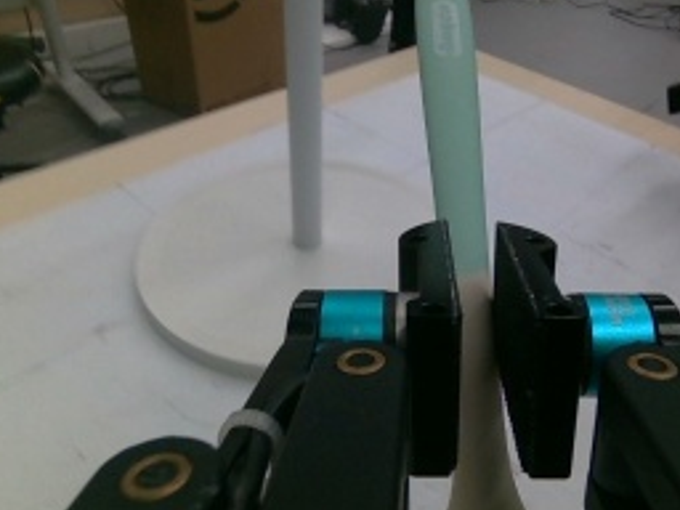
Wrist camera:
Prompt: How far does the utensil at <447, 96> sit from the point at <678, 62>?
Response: approx. 2.860 meters

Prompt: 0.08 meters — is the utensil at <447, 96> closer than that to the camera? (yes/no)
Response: no

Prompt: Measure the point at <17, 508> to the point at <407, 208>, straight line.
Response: approx. 0.274 meters

